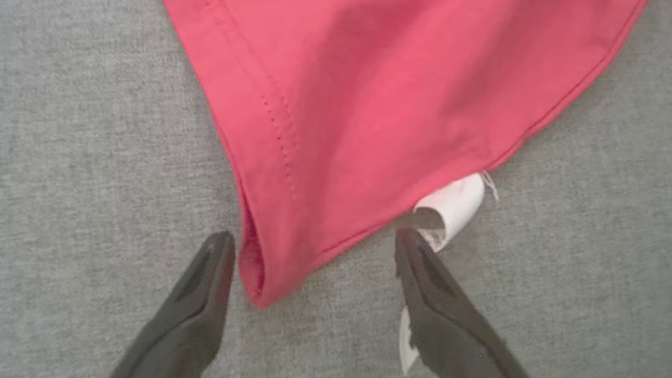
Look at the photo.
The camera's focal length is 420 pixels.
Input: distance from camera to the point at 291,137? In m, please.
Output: 0.11 m
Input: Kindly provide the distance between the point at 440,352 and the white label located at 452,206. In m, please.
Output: 0.05 m
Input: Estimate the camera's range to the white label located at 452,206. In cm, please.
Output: 12 cm
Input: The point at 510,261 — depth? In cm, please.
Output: 13 cm
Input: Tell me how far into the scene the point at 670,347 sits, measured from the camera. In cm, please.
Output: 14 cm
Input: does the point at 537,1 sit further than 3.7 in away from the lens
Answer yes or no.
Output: yes
